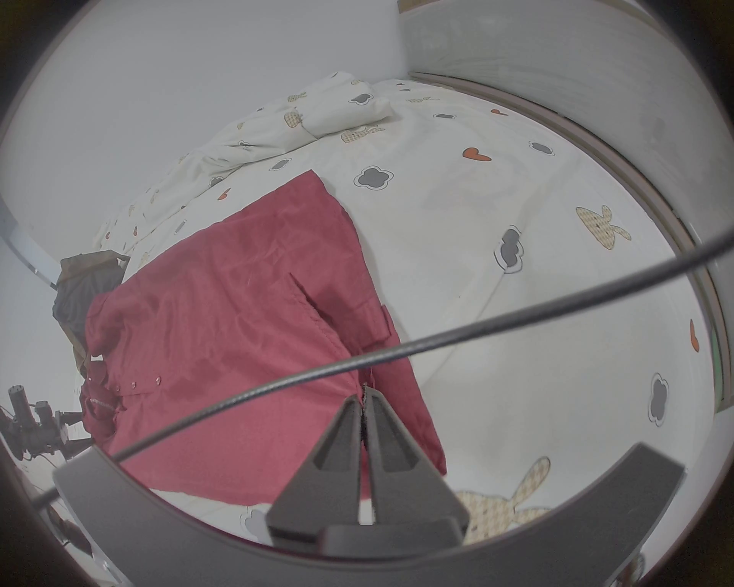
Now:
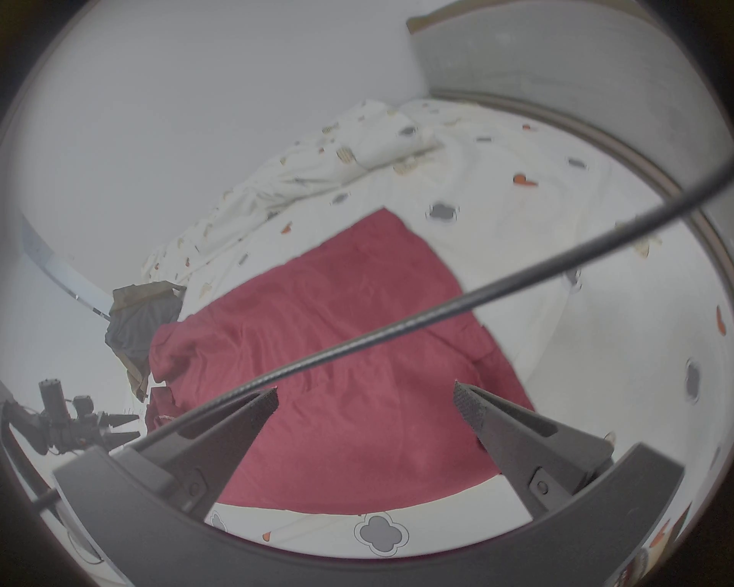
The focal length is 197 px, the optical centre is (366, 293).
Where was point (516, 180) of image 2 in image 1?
[466, 154]
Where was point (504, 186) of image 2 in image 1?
[451, 158]
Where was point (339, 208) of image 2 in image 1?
[275, 173]
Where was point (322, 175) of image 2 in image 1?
[267, 139]
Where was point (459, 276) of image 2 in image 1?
[369, 245]
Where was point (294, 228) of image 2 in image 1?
[230, 194]
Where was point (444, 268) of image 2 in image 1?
[352, 234]
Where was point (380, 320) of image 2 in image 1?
[273, 289]
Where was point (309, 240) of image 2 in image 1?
[238, 206]
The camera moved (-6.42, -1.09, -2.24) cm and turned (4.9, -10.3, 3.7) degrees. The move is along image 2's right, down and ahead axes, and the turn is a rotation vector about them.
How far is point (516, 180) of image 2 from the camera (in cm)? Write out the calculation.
Same point in image 1: (466, 154)
Lens distortion: too large to triangulate
Depth ≈ 22.8 cm
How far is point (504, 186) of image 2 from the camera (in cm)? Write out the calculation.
Same point in image 1: (451, 158)
Lens distortion: too large to triangulate
Depth ≈ 23.2 cm
